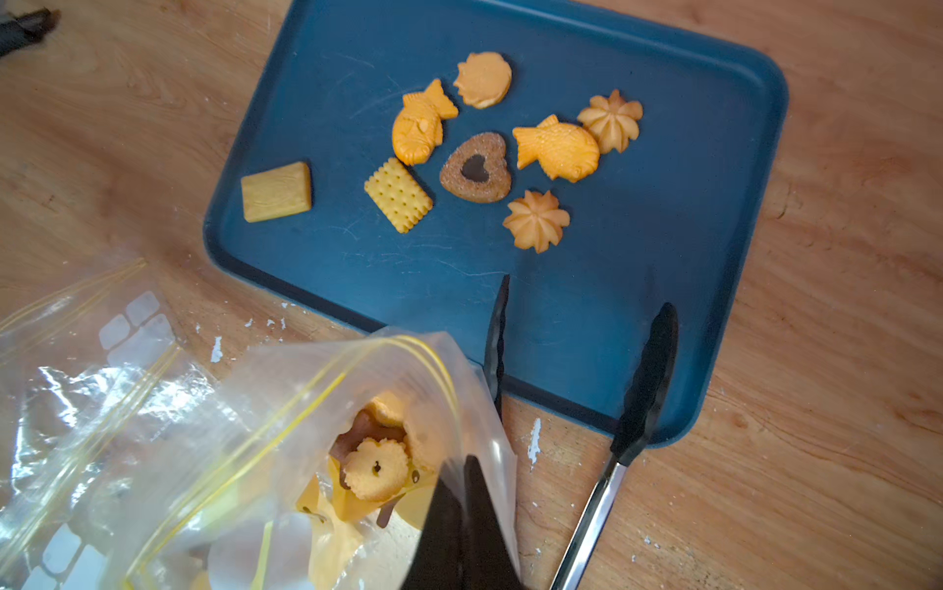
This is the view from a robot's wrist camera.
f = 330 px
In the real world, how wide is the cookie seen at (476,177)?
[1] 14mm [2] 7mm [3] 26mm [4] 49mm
4

